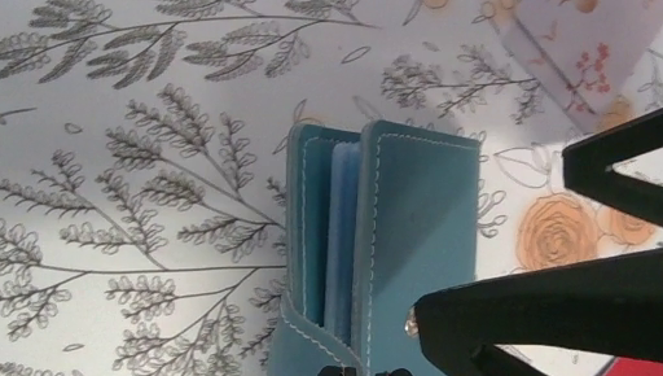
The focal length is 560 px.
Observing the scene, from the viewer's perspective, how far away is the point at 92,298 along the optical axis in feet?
0.524

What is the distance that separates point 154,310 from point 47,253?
33mm

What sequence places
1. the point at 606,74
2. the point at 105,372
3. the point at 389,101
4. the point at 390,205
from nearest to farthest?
1. the point at 390,205
2. the point at 105,372
3. the point at 389,101
4. the point at 606,74

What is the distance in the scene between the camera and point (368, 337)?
130 mm

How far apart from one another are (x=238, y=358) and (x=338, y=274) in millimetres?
61

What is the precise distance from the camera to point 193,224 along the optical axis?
0.168 m

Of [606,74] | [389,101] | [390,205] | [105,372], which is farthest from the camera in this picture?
[606,74]

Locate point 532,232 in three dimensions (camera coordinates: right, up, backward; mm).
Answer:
(76, -17, -208)

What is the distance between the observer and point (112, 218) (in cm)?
16.1

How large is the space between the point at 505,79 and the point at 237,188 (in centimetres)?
10.5

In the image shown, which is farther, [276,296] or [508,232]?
[508,232]

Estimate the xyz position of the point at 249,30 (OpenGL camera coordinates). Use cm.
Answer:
(-2.5, 4.8, -17.3)

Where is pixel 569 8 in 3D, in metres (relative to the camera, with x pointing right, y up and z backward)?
(0.091, 0.068, -0.209)

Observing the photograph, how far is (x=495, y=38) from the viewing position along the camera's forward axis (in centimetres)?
20.1

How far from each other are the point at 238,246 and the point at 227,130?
1.40 inches

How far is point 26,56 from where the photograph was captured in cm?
15.3

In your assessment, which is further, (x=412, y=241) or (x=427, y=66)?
(x=427, y=66)

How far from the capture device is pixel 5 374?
6.02 inches

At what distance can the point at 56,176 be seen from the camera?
0.512 ft

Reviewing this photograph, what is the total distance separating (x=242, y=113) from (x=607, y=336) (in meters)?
0.123

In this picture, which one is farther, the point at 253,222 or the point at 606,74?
the point at 606,74

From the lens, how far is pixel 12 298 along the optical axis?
0.502 ft

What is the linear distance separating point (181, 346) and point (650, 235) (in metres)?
0.191
